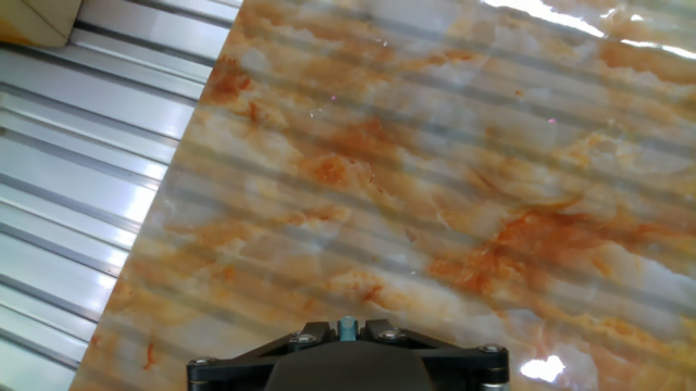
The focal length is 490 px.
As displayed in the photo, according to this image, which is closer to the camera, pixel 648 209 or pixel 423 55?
pixel 648 209

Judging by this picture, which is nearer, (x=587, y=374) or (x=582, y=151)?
(x=587, y=374)

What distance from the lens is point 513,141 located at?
40.1 cm

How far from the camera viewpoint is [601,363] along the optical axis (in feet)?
1.180

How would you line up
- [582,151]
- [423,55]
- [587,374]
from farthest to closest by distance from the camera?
[423,55]
[582,151]
[587,374]

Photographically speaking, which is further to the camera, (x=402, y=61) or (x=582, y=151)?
(x=402, y=61)

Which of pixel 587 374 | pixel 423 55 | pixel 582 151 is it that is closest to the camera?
pixel 587 374

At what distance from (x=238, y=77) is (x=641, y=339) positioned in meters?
0.385

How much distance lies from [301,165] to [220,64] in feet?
0.403

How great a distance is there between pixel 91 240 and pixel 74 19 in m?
0.212

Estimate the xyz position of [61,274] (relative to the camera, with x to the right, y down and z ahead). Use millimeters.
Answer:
(-247, 61, 418)

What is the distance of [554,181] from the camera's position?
391mm

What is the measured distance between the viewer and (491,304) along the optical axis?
376 millimetres

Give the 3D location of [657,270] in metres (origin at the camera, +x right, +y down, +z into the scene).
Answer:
(0.228, 0.051, 0.369)

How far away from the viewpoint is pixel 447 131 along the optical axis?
40.9 cm

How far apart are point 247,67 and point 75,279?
0.233m

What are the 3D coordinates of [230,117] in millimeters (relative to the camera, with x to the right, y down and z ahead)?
(-107, -74, 431)

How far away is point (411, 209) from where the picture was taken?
0.398 metres

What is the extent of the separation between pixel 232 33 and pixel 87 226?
0.213 meters

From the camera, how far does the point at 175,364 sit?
15.38 inches

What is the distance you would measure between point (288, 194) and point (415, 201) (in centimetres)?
10.6

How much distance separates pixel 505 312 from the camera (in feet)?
1.226

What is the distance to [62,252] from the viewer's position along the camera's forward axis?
42.2 cm
